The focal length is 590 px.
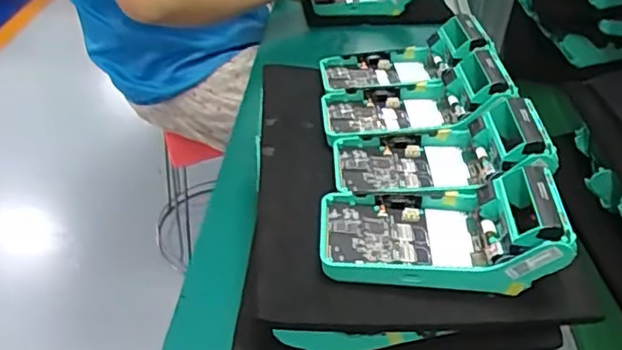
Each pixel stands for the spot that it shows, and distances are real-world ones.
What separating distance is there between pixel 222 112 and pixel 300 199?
2.192ft

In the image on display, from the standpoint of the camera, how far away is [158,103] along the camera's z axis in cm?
109.6

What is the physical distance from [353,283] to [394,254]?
0.125 ft

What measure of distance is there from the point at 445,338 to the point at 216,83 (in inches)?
29.89

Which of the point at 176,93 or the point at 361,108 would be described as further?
the point at 176,93

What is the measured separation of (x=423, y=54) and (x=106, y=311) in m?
1.46

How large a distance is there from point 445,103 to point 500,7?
28.1 centimetres

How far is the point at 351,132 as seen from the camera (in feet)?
1.78

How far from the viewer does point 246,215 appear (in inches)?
22.30

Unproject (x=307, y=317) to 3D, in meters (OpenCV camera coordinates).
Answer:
(-0.002, 0.096, 0.399)

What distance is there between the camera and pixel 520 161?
0.46m

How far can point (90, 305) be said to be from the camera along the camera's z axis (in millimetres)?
1861

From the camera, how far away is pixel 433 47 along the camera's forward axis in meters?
0.63

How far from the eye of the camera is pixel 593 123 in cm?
64.2

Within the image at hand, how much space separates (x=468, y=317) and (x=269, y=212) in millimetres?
172

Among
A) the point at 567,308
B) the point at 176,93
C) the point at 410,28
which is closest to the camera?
the point at 567,308

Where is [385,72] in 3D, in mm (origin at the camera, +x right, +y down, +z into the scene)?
(82, -112, 650)

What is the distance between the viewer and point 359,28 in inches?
38.45

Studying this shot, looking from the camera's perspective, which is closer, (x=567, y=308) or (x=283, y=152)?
(x=567, y=308)

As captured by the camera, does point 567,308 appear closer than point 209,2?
Yes

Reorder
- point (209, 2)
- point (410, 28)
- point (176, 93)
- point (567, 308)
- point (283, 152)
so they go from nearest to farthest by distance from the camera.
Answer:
1. point (567, 308)
2. point (283, 152)
3. point (209, 2)
4. point (410, 28)
5. point (176, 93)

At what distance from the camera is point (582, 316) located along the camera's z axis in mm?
415

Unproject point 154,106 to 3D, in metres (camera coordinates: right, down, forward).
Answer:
(-0.293, -0.128, 1.105)
